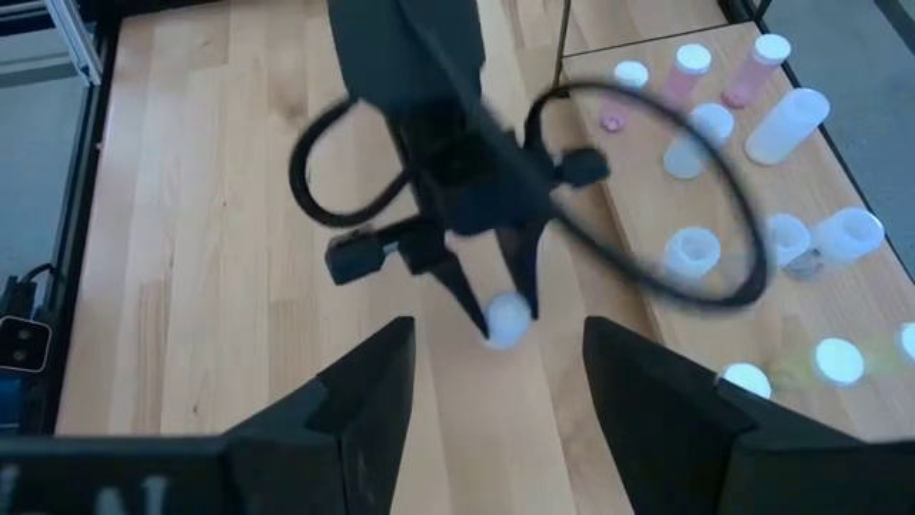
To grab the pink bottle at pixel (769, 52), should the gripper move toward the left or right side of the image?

right

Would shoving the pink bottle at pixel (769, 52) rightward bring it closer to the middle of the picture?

no

